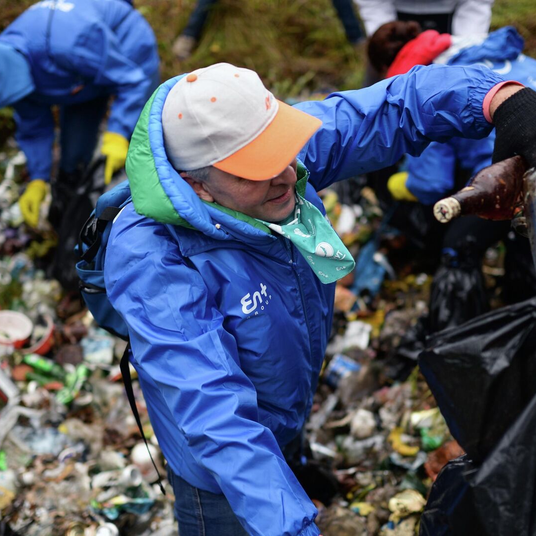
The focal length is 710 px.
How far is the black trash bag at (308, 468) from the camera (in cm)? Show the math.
Edges: (290, 441), (332, 500)
True size ≈ 31.1 cm
Size in pixels = sqrt((332 - 290)^2 + (500 - 441)^2) = 72 px
Depth = focal length * true size / size in pixels = 710 * 31.1 / 72 = 306.7 cm
